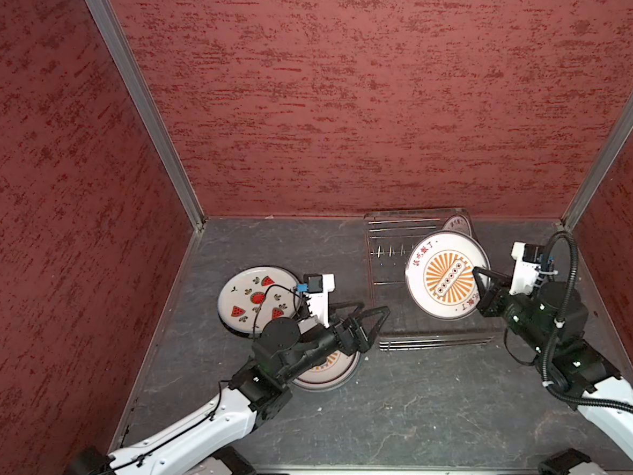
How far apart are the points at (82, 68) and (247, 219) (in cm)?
56.9
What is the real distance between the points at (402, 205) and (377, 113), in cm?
34.2
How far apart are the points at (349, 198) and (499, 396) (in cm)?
70.1
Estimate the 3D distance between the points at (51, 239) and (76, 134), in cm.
21.8
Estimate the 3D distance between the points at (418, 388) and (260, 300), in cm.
45.3
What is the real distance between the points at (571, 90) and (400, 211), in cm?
54.9
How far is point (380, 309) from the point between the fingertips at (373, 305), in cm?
5.4
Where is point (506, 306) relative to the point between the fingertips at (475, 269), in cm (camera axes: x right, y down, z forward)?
2.7, 5.9, -9.5
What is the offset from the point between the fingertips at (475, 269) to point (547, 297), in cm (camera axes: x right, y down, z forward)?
5.2, 3.4, -19.2
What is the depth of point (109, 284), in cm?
85.3
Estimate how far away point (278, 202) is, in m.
1.23
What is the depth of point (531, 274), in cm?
65.5
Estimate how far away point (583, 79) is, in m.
0.94
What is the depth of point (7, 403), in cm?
60.6
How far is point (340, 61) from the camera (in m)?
0.89
